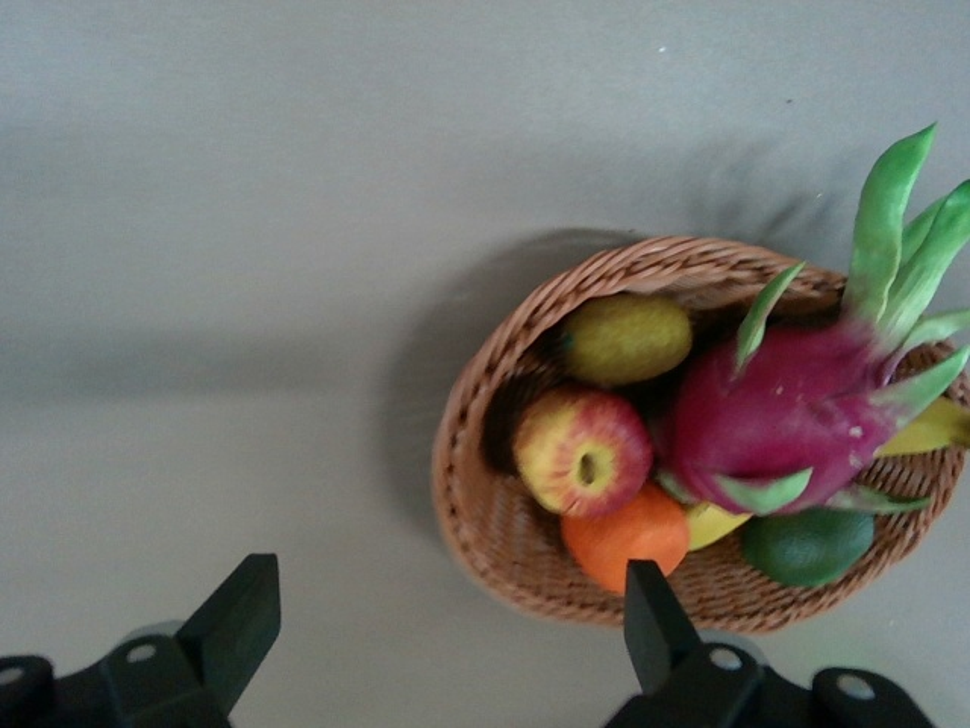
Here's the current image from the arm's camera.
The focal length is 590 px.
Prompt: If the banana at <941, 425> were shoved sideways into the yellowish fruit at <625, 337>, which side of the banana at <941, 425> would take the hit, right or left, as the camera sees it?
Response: left

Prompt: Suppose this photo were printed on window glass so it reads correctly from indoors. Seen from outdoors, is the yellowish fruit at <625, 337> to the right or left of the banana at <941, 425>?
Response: right

